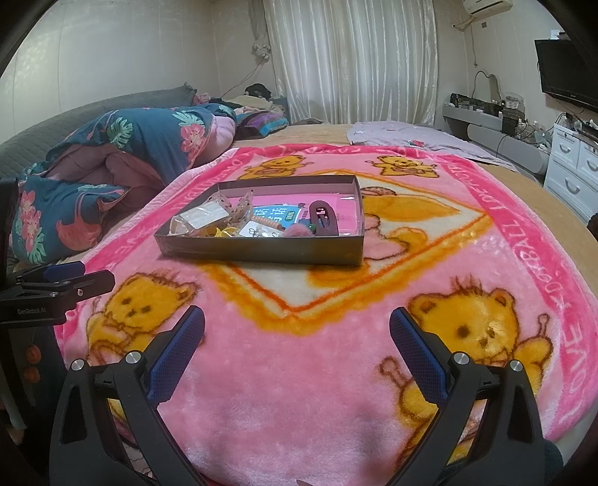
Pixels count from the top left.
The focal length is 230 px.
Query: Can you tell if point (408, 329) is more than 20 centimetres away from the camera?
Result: No
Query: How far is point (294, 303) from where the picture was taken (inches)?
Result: 8.7 inches
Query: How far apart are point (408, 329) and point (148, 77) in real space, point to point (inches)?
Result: 94.7 inches
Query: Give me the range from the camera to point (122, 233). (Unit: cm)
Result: 42.5 centimetres
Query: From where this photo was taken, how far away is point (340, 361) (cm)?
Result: 16.4 centimetres
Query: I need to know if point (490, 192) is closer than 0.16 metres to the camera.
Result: No
